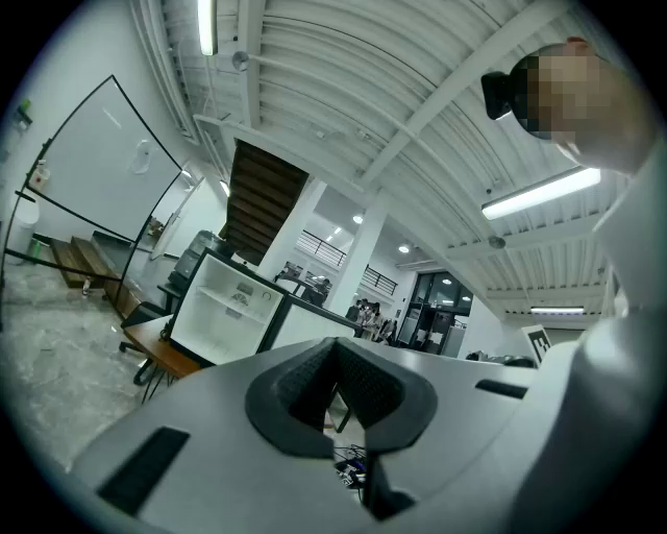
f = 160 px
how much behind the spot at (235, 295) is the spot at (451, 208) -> 0.93 m
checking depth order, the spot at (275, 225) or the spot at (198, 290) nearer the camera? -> the spot at (198, 290)
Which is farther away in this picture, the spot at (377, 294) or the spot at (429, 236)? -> the spot at (377, 294)
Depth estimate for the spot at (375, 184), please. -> 1.96 m
